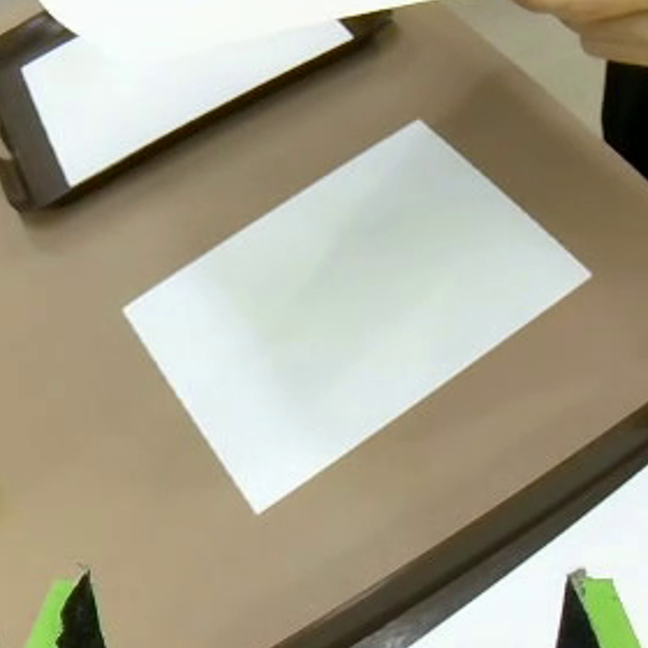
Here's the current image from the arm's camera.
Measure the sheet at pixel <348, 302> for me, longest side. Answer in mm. 292 millimetres
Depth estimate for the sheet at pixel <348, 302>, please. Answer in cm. 61.9 centimetres
